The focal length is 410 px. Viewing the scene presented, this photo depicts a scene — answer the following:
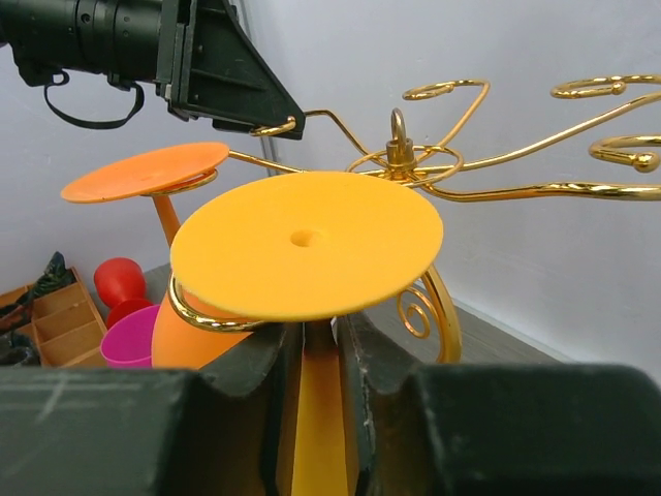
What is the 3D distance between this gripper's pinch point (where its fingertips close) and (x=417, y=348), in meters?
0.424

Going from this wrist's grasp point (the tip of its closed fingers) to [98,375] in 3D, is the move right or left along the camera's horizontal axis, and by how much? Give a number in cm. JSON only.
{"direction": "left", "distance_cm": 1.7}

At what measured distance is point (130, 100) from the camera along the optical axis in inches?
30.80

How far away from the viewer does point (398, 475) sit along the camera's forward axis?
0.143 feet

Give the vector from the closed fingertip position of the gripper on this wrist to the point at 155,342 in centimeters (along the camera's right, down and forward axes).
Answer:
(-8.8, 3.0, 6.4)

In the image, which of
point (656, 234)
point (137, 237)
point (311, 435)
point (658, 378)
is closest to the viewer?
point (311, 435)

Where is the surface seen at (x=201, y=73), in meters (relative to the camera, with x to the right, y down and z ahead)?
(-0.077, -0.112, 0.253)

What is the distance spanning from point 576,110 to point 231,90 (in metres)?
0.336

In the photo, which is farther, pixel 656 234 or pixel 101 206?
pixel 101 206

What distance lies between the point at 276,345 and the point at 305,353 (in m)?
0.035

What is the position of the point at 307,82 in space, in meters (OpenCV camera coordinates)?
(-0.033, -0.319, 0.758)

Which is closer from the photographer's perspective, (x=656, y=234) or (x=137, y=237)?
(x=656, y=234)

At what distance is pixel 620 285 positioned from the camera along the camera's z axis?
0.420m

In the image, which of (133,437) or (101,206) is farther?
(101,206)

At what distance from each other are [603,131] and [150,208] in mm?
801

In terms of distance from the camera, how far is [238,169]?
0.951 metres

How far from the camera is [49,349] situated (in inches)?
23.33

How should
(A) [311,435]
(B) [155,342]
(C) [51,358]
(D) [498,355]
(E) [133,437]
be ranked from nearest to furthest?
(E) [133,437] → (A) [311,435] → (B) [155,342] → (D) [498,355] → (C) [51,358]

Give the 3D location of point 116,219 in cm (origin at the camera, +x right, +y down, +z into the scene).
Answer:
(-43.1, -6.8, 83.3)

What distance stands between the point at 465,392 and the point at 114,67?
32.1cm

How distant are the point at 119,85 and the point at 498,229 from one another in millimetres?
450

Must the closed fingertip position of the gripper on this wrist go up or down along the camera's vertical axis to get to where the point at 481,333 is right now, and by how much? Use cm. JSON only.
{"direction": "down", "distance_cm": 9.1}

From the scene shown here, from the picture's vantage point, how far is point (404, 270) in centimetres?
10.3

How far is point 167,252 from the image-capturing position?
3.001ft

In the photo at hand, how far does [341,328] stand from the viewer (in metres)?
0.108

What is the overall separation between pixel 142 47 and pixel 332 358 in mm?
251

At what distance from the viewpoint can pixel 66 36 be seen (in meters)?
0.263
